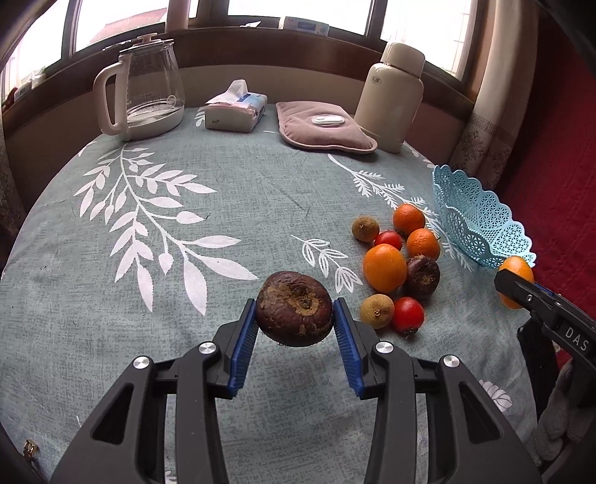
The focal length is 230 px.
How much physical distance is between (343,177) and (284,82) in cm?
42.7

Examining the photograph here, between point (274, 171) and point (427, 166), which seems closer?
point (274, 171)

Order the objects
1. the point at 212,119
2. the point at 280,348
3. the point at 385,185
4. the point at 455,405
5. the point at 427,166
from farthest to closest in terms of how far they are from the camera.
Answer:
1. the point at 427,166
2. the point at 212,119
3. the point at 385,185
4. the point at 280,348
5. the point at 455,405

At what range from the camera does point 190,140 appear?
1.040 ft

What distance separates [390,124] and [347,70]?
0.298m

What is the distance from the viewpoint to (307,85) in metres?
0.538

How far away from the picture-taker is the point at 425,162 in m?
0.431

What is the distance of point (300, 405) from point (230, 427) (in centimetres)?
4.7

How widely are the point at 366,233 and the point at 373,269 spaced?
0.162ft

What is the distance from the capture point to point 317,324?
4.19 inches

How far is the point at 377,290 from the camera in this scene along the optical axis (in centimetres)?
18.7

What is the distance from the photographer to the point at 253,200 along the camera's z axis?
245mm

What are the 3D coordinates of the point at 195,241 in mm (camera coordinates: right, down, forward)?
(-91, -4, 194)

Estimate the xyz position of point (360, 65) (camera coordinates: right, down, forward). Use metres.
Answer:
(0.194, -0.539, 0.508)

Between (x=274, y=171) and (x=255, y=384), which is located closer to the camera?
(x=255, y=384)

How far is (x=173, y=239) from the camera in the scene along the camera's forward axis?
0.190 m

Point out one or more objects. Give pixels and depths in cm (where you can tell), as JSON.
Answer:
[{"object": "cream thermos", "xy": [395, 97], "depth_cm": 34.9}, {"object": "tissue pack", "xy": [237, 108], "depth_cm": 33.5}, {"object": "glass kettle", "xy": [143, 89]}, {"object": "dark brown round fruit", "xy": [293, 308], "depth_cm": 10.7}, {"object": "orange", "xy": [516, 264]}]

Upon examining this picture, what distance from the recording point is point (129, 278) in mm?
155
